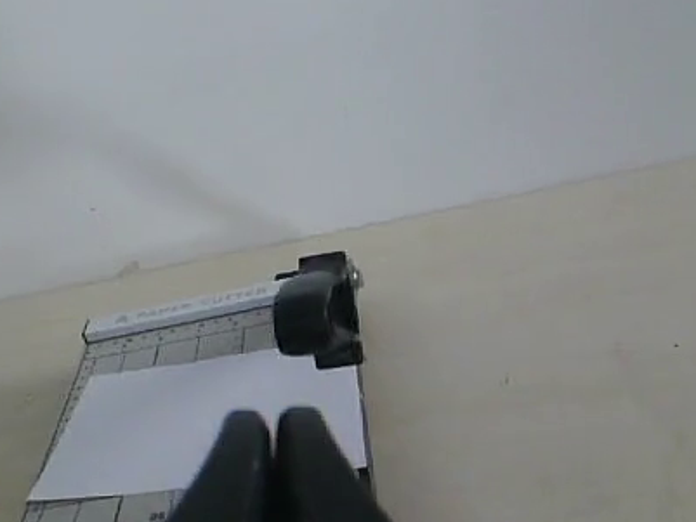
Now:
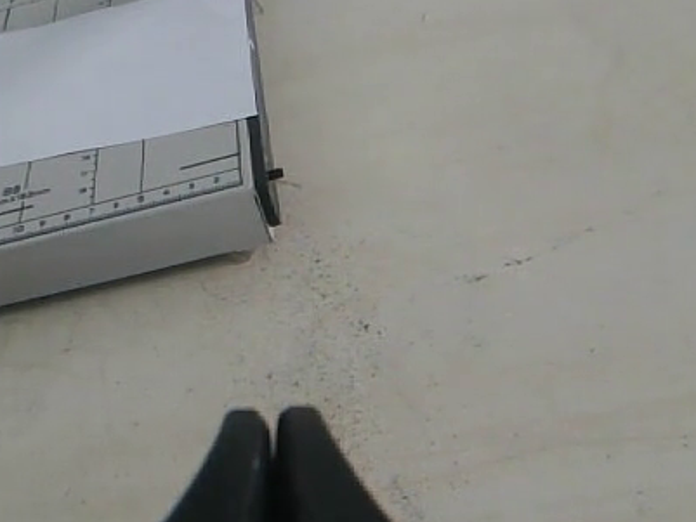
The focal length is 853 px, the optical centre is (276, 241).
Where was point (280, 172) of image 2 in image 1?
hidden
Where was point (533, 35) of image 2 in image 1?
[603, 408]
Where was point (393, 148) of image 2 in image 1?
[482, 502]
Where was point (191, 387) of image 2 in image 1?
out of view
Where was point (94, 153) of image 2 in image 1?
hidden
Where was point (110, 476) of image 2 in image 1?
out of view
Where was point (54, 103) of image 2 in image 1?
[194, 437]
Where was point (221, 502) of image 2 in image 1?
on the gripper
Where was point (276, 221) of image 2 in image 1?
out of view
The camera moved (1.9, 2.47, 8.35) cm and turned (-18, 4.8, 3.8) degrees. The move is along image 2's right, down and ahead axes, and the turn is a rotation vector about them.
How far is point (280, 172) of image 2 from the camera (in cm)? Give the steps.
Same point in image 1: hidden, so can't triangulate
Estimated depth ≈ 34.1 cm
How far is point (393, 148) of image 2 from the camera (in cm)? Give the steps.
Same point in image 1: (482, 502)
Lens distortion: small
Corrected for the turn = (482, 502) rotated by (18, -4.8, -3.8) degrees = (408, 213)
Disparity in y = 213 - 148 = 65 px
Pixels from centre = 213 - 241 = -28 px
Depth = (focal length × move down - pixels from centre × move ahead) / disparity = (853 × 2.47 - (-28) × 8.35) / 65 = (2106.91 - (-233.8)) / 65 = 2340.71 / 65 = 36.0 cm
